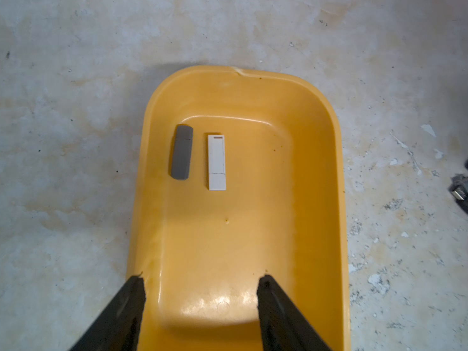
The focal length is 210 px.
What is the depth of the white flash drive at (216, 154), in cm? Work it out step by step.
Actual size ~ 5.6 cm
Opposite edges: (216, 135), (217, 190)
Apparent size = sqrt((217 - 216)**2 + (190 - 135)**2) = 55 px
Depth = focal length * actual size / apparent size = 210 * 5.6 / 55 = 21.4 cm
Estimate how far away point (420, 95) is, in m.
0.264
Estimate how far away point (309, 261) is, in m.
0.201
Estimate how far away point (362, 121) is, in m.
0.254
